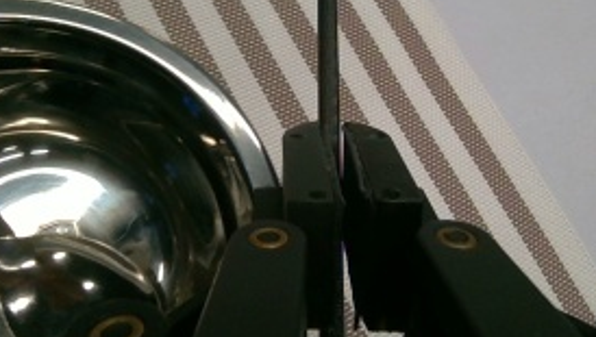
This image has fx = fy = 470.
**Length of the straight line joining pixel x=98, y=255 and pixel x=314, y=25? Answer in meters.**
About 0.12m, straight-line.

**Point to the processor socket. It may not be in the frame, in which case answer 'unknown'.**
unknown

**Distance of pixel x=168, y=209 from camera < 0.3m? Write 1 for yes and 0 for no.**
1

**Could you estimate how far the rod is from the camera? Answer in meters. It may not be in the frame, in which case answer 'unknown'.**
The depth is 0.12m.

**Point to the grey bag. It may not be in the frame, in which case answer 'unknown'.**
unknown

